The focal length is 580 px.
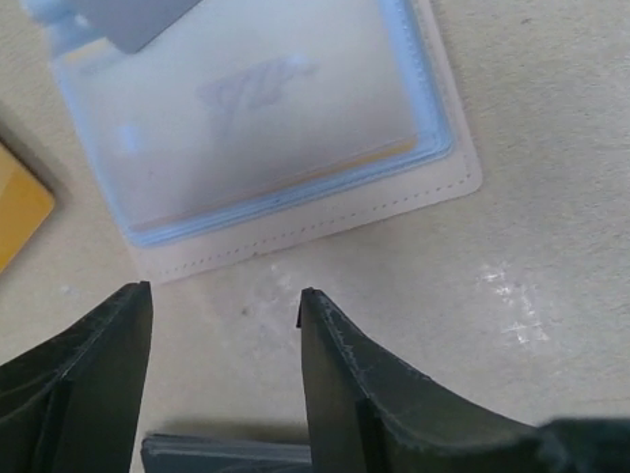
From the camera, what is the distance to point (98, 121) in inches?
6.68

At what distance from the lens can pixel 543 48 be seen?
5.78 inches

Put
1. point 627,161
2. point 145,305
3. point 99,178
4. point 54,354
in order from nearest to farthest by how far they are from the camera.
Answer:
point 54,354, point 145,305, point 627,161, point 99,178

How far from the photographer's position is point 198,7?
15.5 centimetres

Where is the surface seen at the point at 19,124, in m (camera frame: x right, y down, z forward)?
(-0.093, -0.035, 0.174)

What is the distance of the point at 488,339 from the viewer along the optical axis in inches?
6.87

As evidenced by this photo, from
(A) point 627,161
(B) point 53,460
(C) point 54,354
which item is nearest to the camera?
(B) point 53,460

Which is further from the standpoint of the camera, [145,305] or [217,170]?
[217,170]

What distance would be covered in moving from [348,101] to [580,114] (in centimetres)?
5.8

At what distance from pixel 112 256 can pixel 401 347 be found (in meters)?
0.095

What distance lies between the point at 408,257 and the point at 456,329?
0.026 metres

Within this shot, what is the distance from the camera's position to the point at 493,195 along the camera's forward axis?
0.528ft

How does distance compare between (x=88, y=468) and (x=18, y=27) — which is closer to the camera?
(x=88, y=468)

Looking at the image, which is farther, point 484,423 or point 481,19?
point 481,19

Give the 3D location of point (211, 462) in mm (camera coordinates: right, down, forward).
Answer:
(-35, 74, 192)

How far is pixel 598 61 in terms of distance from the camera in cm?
14.6

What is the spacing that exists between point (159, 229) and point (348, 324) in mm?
83

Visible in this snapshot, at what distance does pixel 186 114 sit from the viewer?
0.541 feet

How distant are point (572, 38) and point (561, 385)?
96 mm

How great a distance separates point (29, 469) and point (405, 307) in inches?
4.99

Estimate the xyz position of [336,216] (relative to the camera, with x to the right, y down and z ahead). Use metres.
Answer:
(0.006, -0.006, 0.169)

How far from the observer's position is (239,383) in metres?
0.193

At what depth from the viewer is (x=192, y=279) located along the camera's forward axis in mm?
183
